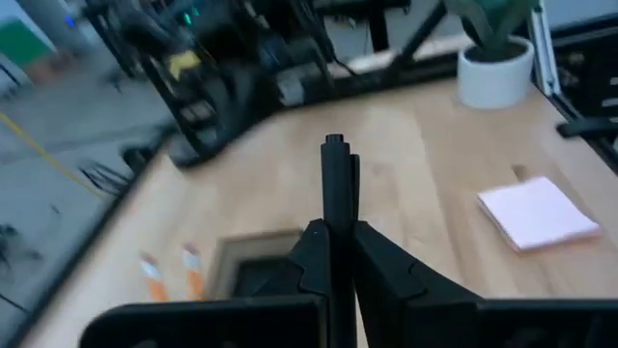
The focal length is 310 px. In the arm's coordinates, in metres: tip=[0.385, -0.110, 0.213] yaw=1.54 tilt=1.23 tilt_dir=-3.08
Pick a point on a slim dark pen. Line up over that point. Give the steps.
Slim dark pen: pixel (335, 188)
Going straight down, the gripper lands at: (340, 232)
Offset right in the picture ≈ 0.002 m
Offset up in the picture ≈ 0.003 m
Picture right, in the arm's axes = (cos(yaw), sin(yaw)) = (cos(1.54), sin(1.54)) = (0.031, 1.000)
Picture up, in the arm's axes = (-sin(yaw), cos(yaw)) = (-1.000, 0.031)
Move = offset right × picture right + offset up × picture up = 0.002 × (0.031, 1.000) + 0.003 × (-1.000, 0.031) = (-0.003, 0.002) m
Target = tip + move = (0.385, -0.110) + (-0.003, 0.002) = (0.382, -0.108) m
Distance to move = √((-0.003)² + 0.002²) = 0.004 m
Lined up already (within 0.02 m)? 0.004 < 0.02, so yes
